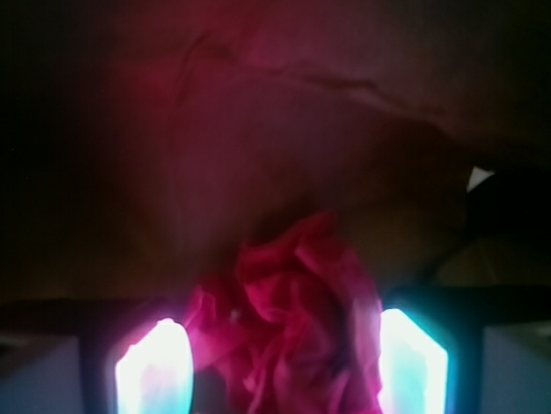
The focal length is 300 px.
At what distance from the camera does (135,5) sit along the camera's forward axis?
10.3 centimetres

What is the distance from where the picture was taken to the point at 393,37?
0.344 ft

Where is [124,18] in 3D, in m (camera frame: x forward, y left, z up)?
(0.102, 0.054, 0.068)

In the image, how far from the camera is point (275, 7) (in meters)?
0.104

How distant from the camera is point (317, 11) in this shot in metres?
0.104

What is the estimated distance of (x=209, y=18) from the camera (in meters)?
0.105

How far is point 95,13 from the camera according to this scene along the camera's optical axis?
0.102m

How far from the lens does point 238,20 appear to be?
0.105m

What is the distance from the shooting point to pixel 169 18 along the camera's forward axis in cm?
10.4

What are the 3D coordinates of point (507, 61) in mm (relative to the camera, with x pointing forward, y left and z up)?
(107, -87, 55)

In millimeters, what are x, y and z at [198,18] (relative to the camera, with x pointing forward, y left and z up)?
(104, 27, 67)

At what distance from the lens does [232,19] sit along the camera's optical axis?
105 mm
